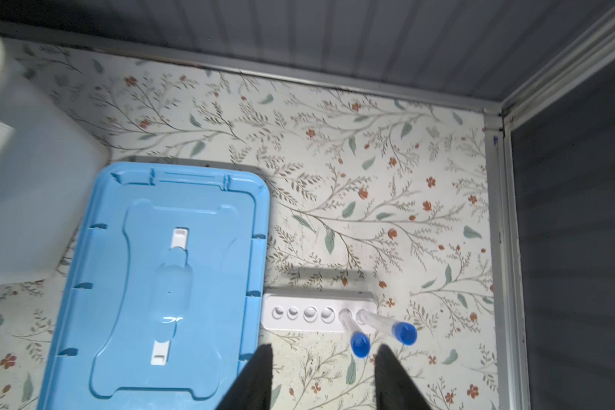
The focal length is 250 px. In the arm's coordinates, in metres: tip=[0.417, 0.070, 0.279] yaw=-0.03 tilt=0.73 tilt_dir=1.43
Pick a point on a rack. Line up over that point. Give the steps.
Rack: pixel (318, 317)
Spot straight below the gripper: (305, 308)
Gap right in the picture: about 0.016 m
Gap up in the picture: about -0.010 m
Picture right, in the arm's axes = (cos(yaw), sin(yaw)) = (cos(-0.03), sin(-0.03)) = (1.000, -0.030)
Picture up, in the arm's axes = (-sin(yaw), cos(yaw)) = (0.030, 1.000)
Move = gap right * picture right + gap up * picture up = 0.016 * (1.000, -0.030) + (-0.010) * (0.030, 1.000) = (0.016, -0.010) m
New position = tip + move = (0.417, 0.070) + (0.016, -0.010) = (0.433, 0.060) m
Distance to move = sqrt(0.016^2 + (-0.010)^2) = 0.019 m
Lined up to begin with (within 0.02 m)? 0.019 < 0.02, so yes
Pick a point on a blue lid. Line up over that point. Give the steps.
Blue lid: pixel (163, 292)
Spot straight below the gripper: (305, 308)
Gap right in the picture: about -0.190 m
Gap up in the picture: about 0.019 m
Picture right, in the arm's axes = (cos(yaw), sin(yaw)) = (cos(-0.03), sin(-0.03)) = (1.000, -0.030)
Picture up, in the arm's axes = (-sin(yaw), cos(yaw)) = (0.030, 1.000)
Move = gap right * picture right + gap up * picture up = -0.190 * (1.000, -0.030) + 0.019 * (0.030, 1.000) = (-0.189, 0.025) m
New position = tip + move = (0.417, 0.070) + (-0.189, 0.025) = (0.228, 0.095) m
Distance to move = sqrt((-0.189)^2 + 0.025^2) = 0.191 m
Lined up to begin with (within 0.02 m)? 0.191 >= 0.02, so no
